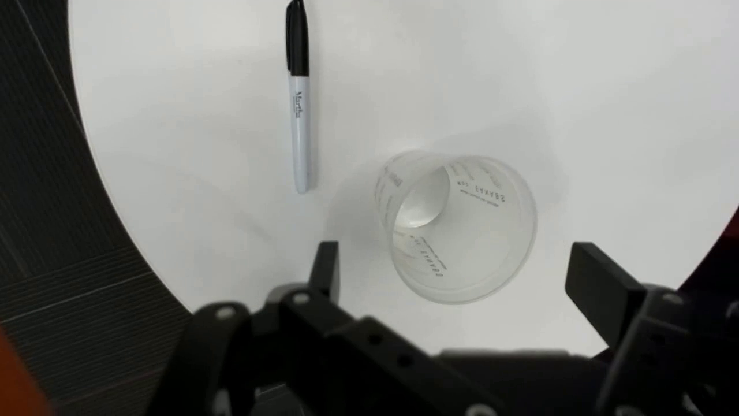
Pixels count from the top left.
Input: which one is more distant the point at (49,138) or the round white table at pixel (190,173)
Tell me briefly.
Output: That would be the point at (49,138).
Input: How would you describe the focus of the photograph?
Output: The image is slightly soft, although the principal objects remain clearly recognisable.
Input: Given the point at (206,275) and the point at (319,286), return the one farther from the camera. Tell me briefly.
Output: It would be the point at (206,275).
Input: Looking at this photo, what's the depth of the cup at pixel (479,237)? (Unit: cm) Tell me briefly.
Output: That's 32 cm.
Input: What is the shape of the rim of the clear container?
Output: Round
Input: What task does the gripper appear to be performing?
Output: Approaching a clear cup, possibly to grasp it
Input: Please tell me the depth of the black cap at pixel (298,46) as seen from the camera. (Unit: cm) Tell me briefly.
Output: Looks like 30 cm.
